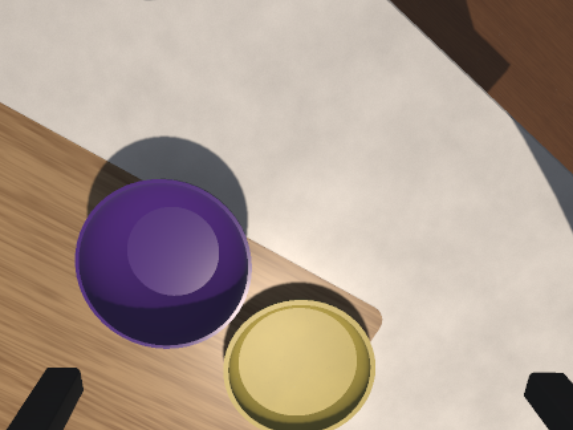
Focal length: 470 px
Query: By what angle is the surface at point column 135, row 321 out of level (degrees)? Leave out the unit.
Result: 67
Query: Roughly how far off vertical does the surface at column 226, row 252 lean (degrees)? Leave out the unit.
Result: 45
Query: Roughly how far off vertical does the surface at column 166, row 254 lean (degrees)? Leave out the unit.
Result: 90
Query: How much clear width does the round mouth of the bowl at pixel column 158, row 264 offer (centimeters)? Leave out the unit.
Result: 11.8
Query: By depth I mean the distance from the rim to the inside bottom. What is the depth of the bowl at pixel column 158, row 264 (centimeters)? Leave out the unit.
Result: 4.2
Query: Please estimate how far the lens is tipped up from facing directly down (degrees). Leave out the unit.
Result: 11
